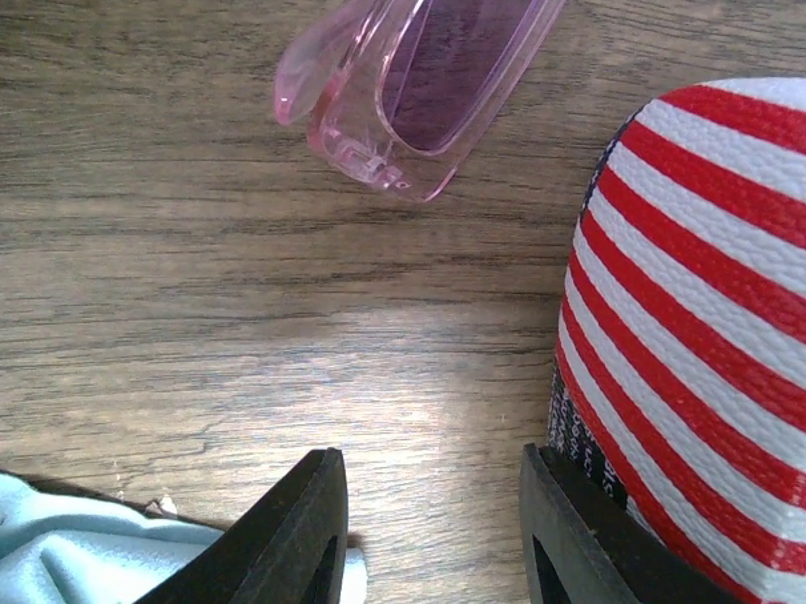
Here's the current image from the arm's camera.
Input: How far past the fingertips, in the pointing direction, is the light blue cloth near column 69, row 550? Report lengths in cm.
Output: 1.1 cm
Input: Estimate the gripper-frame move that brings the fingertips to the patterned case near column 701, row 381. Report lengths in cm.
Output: right 3.0 cm, up 3.7 cm and back 2.3 cm
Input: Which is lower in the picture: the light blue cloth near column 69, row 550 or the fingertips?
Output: the light blue cloth near column 69, row 550
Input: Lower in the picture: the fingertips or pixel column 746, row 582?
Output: pixel column 746, row 582
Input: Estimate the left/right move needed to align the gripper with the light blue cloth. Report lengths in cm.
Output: left 8.4 cm
